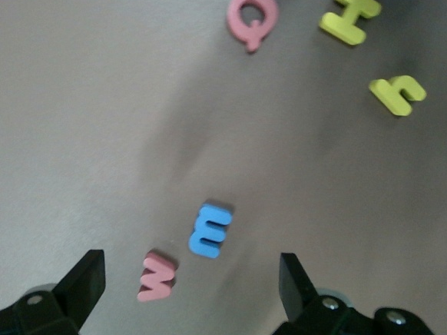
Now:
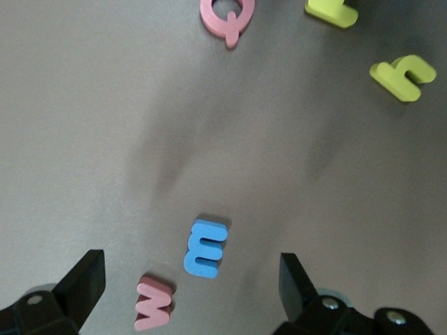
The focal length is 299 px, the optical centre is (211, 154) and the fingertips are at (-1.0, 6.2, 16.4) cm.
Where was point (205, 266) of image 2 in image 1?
[208, 247]
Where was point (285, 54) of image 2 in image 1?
[298, 62]
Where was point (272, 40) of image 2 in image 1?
[288, 49]
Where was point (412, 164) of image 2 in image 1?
[399, 170]
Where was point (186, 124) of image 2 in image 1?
[202, 116]
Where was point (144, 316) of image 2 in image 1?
[147, 289]
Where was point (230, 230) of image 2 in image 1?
[234, 216]
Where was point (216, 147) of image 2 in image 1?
[229, 140]
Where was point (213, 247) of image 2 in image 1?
[216, 229]
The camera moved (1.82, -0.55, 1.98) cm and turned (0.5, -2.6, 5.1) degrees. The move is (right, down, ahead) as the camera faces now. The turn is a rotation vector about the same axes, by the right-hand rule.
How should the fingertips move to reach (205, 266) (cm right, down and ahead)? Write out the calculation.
Match in image 1: (208, 247)
Lens distortion: small
With the camera's turn undone = (208, 247) rotated by (-0.5, 2.6, -5.1) degrees = (230, 249)
Parallax in x = 230 - 205 = 25 px
Pixels from centre = 230 - 211 = 19 px
Depth = (focal length * move right - pixels from centre * move ahead) / parallax = (299 * 1.82 - 19 * 1.98) / 25 = (544.18 - 37.62) / 25 = 506.56 / 25 = 20.3 cm
Right of the camera = (x - centre x) * depth / focal length = (205 - 211) * 20.3 / 299 = -0.4 cm
Down from the camera = (y - centre y) * depth / focal length = (266 - 154) * 20.3 / 299 = 7.6 cm
Offset = (right, down, depth) - fingertips = (-0.4, 7.6, 20.3) - (-1.0, 6.2, 16.4) = (0.6, 1.4, 3.9) cm
Between the fingers? no
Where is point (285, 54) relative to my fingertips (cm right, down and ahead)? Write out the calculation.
Match in image 1: (298, 62)
Lens distortion: small
With the camera's turn undone = (298, 62) rotated by (-0.5, 2.6, -5.1) degrees = (304, 56)
Parallax in x = 304 - 285 = 19 px
Pixels from centre = 304 - 211 = 93 px
Depth = (focal length * move right - pixels from centre * move ahead) / parallax = (299 * 1.82 - 93 * 1.98) / 19 = (544.18 - 184.14) / 19 = 360.04 / 19 = 18.9 cm
Right of the camera = (x - centre x) * depth / focal length = (285 - 211) * 18.9 / 299 = 4.7 cm
Down from the camera = (y - centre y) * depth / focal length = (54 - 154) * 18.9 / 299 = -6.3 cm
Offset = (right, down, depth) - fingertips = (4.7, -6.3, 18.9) - (-1.0, 6.2, 16.4) = (5.7, -12.5, 2.5) cm
Between the fingers? no
